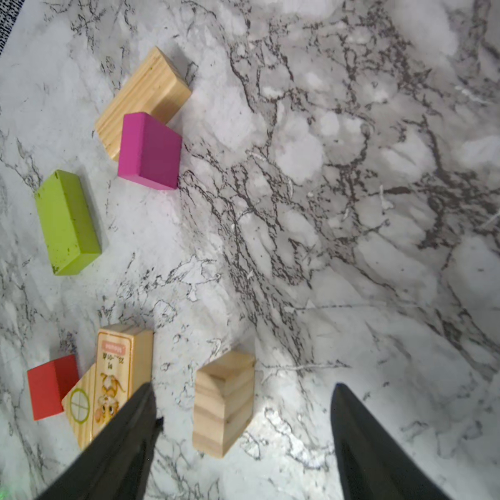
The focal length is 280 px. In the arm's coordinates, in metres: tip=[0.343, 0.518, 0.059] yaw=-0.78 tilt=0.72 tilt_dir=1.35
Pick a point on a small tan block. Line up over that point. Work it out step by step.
Small tan block: pixel (224, 403)
Going straight down, the gripper lands at: (278, 365)
Gap right in the image ≈ -0.013 m
Gap up in the image ≈ -0.007 m
Image right, in the arm's axes = (cos(yaw), sin(yaw)) = (cos(-0.78), sin(-0.78)) = (0.711, -0.703)
Image up, in the arm's axes = (-sin(yaw), cos(yaw)) = (0.703, 0.711)
Move = gap right × image right + gap up × image up = -0.013 × (0.711, -0.703) + (-0.007) × (0.703, 0.711) = (-0.014, 0.004) m
Goal = tip + move = (0.343, 0.518) + (-0.014, 0.004) = (0.329, 0.522) m
Length of the move = √((-0.014)² + 0.004²) = 0.015 m
Lined up to begin with (within 0.02 m)? 0.015 < 0.02, so yes
